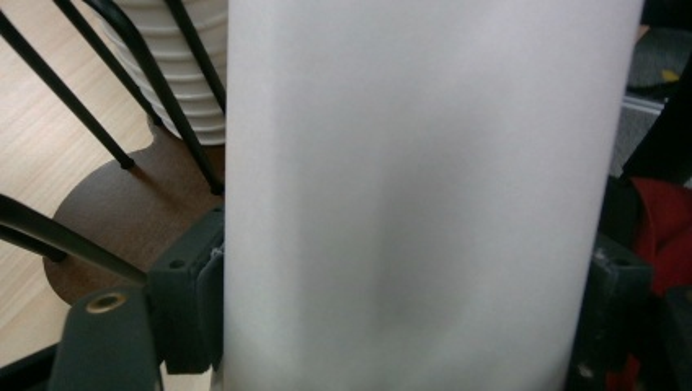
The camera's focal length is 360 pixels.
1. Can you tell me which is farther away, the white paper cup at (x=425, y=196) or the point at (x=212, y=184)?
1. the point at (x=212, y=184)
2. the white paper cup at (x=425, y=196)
1. the point at (x=212, y=184)
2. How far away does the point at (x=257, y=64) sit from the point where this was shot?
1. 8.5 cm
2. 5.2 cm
2. 5.2 cm
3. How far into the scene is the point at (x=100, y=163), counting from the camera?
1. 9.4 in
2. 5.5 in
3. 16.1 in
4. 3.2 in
1. 9.4 in
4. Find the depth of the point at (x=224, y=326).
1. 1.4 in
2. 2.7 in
2. 2.7 in
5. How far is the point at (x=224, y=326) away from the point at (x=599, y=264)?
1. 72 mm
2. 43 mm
1. 72 mm
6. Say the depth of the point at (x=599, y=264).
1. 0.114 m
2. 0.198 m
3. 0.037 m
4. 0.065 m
4. 0.065 m
